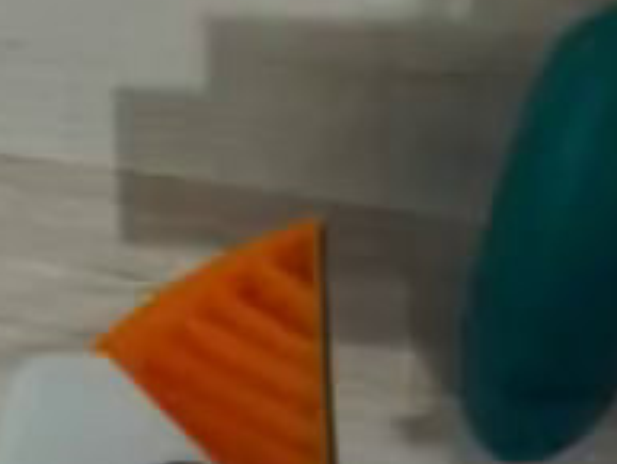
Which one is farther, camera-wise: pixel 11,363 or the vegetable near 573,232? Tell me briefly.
I think pixel 11,363.
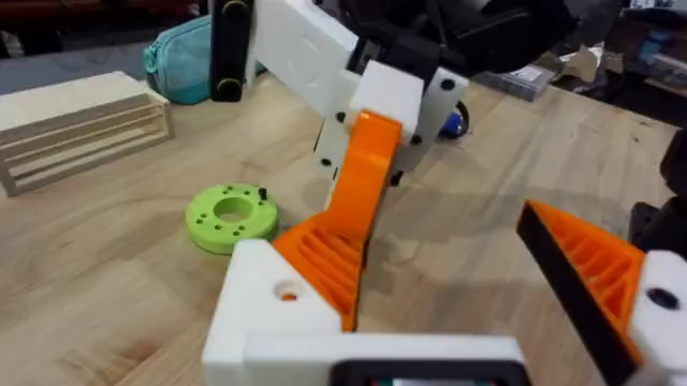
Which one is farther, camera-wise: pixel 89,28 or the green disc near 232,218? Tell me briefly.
I think pixel 89,28.
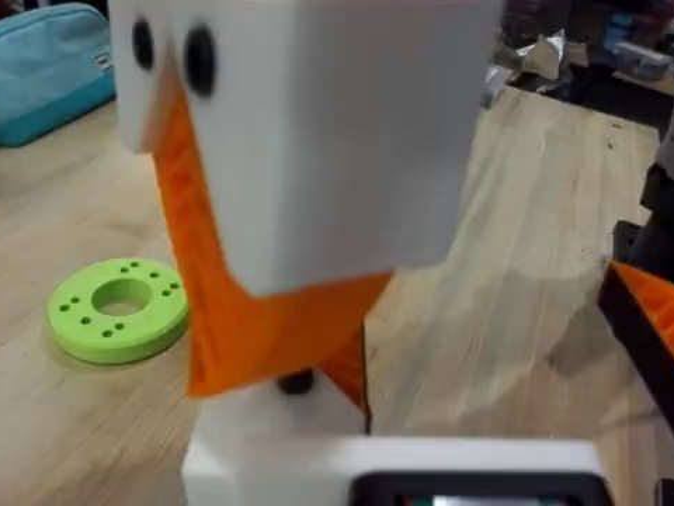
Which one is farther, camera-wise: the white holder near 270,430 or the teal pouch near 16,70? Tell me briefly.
I think the teal pouch.
